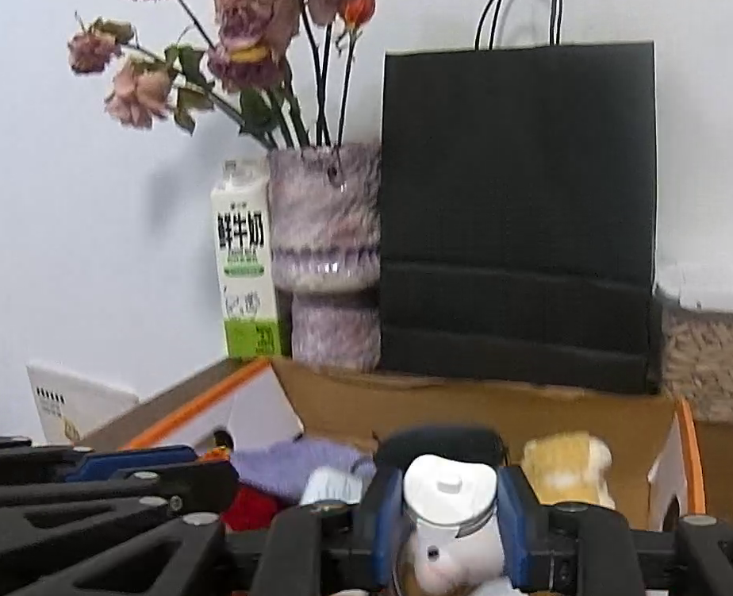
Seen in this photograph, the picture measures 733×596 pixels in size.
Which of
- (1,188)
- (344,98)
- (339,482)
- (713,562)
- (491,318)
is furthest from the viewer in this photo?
(1,188)

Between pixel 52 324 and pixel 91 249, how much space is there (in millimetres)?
249

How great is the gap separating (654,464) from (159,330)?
0.794 metres

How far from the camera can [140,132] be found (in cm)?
86.0

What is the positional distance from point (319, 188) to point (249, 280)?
0.163m

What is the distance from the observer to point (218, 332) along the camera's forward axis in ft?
2.858

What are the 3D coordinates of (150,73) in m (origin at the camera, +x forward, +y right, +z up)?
(0.538, -0.223, 0.226)

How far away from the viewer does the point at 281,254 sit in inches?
24.29

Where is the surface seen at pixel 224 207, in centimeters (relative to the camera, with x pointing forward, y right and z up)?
(66.8, -16.6, 10.5)

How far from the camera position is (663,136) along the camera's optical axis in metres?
0.515

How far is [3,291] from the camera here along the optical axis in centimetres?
120.8

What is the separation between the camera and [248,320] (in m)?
0.695

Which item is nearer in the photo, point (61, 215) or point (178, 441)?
point (178, 441)

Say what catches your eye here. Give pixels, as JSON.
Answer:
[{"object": "clear bottle", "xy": [445, 502]}]

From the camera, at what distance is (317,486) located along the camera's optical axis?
30.5 cm

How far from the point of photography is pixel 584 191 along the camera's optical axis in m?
0.461

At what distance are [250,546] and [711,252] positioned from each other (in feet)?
1.867

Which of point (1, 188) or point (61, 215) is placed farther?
point (1, 188)
